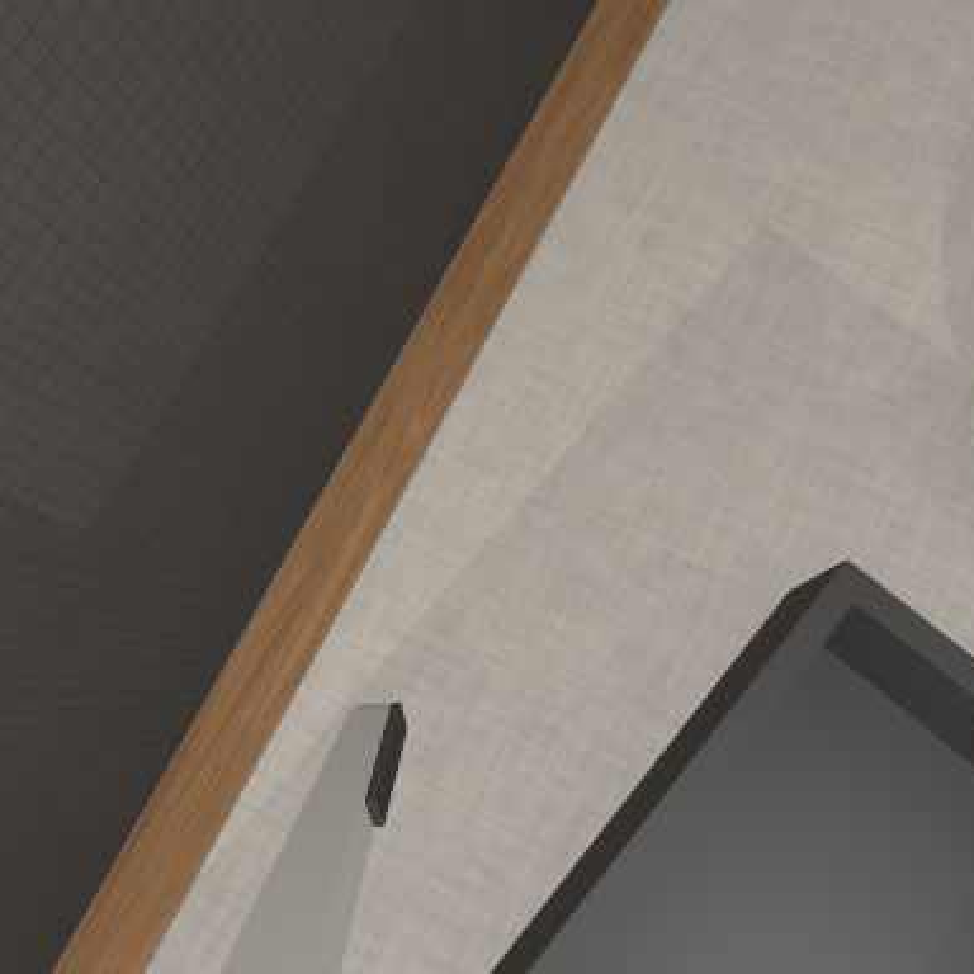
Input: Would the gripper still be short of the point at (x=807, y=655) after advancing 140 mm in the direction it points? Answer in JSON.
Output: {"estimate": false}
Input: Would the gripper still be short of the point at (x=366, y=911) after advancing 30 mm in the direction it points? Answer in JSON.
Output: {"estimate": true}
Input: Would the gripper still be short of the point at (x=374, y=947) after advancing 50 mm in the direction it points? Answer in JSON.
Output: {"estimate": false}
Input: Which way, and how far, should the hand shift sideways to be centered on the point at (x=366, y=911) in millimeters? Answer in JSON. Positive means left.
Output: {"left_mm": 83}
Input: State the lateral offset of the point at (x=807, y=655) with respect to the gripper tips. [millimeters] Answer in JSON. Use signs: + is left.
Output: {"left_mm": -33}
